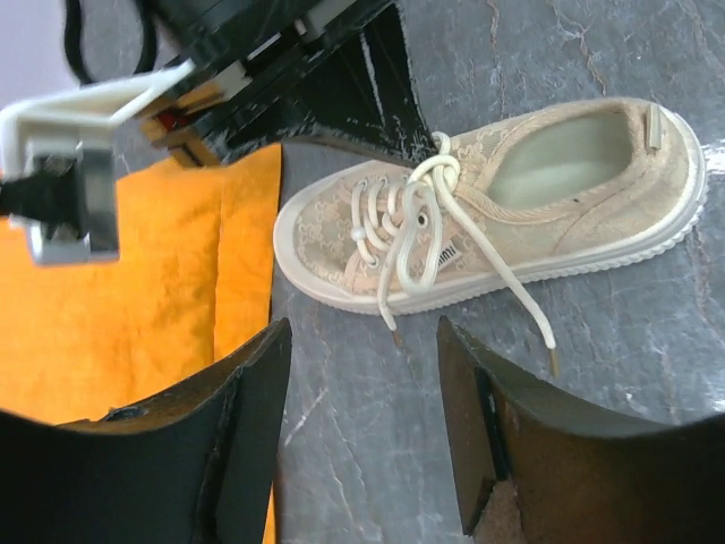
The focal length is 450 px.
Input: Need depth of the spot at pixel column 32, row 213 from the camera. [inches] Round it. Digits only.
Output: 5
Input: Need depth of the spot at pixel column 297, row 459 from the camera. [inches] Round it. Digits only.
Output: 14
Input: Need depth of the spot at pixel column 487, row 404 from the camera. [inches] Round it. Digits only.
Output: 4
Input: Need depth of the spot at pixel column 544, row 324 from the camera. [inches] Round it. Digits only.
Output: 10
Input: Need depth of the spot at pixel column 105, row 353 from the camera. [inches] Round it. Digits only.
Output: 13
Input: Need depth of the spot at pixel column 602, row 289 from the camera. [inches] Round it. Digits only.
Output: 10
